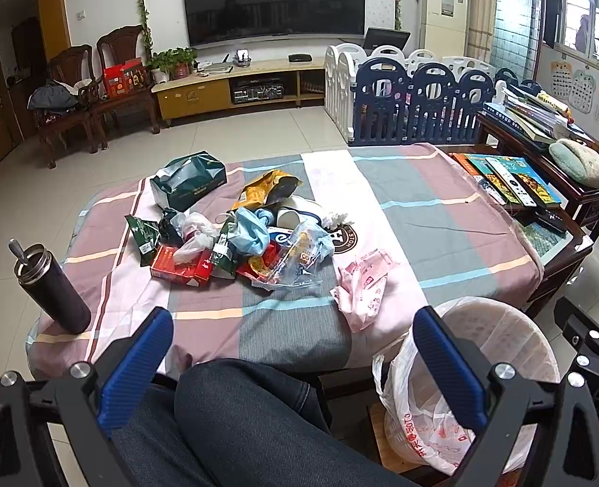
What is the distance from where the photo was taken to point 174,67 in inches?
78.96

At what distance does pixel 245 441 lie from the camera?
9.18 inches

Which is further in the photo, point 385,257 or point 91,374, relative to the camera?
point 385,257

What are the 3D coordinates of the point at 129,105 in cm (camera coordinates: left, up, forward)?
(142.7, 114.0, 196.6)

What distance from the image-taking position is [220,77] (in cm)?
204.8

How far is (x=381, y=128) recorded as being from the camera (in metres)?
1.773

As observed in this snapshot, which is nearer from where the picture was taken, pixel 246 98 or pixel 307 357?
pixel 307 357

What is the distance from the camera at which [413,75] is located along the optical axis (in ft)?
4.993

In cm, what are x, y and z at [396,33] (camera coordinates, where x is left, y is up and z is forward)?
(-97.7, 203.7, 223.3)

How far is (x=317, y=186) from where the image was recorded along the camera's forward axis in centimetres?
66.1

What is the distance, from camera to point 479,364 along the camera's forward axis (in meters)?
0.074

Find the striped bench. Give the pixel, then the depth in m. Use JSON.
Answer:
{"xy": [423, 226], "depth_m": 0.554}

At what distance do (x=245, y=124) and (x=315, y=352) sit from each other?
216.2 cm

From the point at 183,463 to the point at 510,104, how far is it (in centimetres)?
121.7

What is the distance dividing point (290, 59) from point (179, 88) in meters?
1.034

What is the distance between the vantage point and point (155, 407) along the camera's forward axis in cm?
27.8

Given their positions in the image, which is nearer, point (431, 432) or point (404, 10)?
point (431, 432)

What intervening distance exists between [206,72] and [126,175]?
3.624 feet
